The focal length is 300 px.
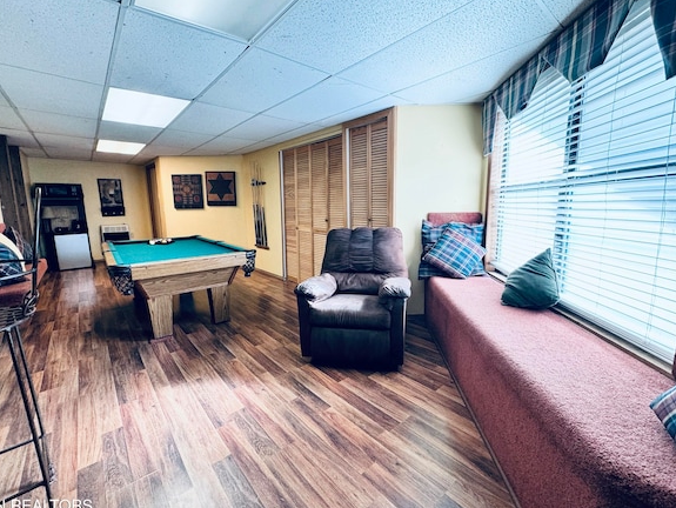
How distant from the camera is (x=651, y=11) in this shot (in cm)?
112

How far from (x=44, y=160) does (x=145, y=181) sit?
5.42 ft

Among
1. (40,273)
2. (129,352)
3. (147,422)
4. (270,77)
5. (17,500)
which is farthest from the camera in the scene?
(40,273)

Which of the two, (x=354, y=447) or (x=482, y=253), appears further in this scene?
(x=482, y=253)

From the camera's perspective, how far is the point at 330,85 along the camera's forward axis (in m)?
2.36

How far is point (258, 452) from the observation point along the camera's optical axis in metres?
1.57

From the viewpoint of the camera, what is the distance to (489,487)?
1.31 m

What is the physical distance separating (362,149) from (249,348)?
93.9 inches

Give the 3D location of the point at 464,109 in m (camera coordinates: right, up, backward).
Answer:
(1.25, 1.41, -2.85)

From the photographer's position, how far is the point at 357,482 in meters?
1.37

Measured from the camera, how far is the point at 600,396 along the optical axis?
1.01 metres

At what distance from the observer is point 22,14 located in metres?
1.46

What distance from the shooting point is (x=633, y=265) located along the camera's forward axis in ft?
4.43

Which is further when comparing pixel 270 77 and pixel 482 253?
pixel 482 253

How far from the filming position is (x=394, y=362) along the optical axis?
2230 mm

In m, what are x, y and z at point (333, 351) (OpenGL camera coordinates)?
(-0.03, -0.73, -2.27)

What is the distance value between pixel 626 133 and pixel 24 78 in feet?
12.3

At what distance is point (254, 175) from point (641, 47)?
511 cm

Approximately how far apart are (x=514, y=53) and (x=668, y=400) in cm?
199

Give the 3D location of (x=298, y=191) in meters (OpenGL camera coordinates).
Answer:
(-0.59, 0.95, -4.52)

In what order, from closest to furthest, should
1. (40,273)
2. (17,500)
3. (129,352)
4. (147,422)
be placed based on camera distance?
(17,500), (147,422), (129,352), (40,273)

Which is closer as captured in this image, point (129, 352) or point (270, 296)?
point (129, 352)

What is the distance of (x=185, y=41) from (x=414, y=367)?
260 centimetres
